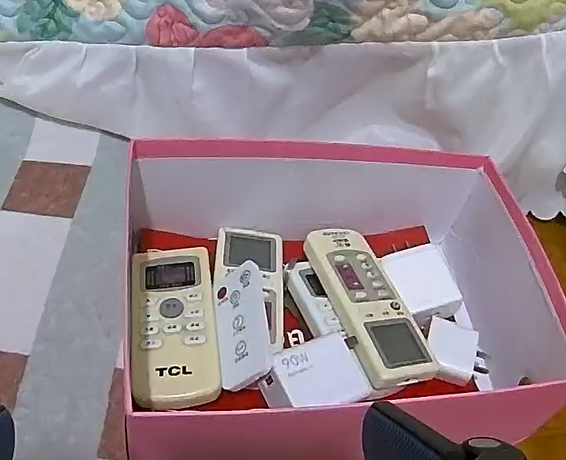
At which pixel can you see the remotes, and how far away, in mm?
(175, 323), 365 mm

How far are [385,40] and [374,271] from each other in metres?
0.191

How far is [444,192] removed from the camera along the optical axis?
1.570ft

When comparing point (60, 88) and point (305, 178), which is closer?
point (305, 178)

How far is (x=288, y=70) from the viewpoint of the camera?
0.493 m

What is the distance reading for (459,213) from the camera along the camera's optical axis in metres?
0.498

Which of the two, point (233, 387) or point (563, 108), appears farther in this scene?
point (563, 108)

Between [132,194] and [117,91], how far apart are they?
163mm

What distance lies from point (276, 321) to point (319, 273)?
5.4 centimetres

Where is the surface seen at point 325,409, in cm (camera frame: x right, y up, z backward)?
(2.2, -8.7, -27.9)

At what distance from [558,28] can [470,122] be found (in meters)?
0.121

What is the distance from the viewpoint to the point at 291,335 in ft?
1.376

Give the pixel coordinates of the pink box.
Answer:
[361, 442]

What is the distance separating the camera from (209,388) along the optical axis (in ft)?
1.108

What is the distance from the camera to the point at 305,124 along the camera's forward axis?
531mm

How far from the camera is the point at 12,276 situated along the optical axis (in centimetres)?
42.7

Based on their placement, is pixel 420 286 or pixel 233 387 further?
pixel 420 286

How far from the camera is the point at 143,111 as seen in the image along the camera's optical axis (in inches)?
20.22

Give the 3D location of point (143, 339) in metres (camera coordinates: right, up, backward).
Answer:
(-0.086, -0.068, -0.354)
